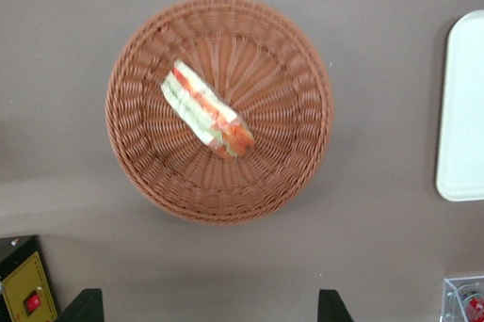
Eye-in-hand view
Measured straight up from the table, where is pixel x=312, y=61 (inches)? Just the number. 2.1
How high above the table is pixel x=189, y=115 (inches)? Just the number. 4.0
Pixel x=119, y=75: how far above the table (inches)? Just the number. 2.1
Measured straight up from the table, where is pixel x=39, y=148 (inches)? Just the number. 0.0
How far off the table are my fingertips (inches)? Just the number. 15.2
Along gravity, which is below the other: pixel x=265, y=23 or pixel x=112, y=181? pixel x=112, y=181
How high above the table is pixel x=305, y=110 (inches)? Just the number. 1.0
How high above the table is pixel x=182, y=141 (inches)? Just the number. 0.7
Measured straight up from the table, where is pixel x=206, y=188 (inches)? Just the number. 0.7
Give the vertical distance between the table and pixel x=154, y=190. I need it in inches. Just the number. 2.1
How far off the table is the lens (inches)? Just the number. 20.8
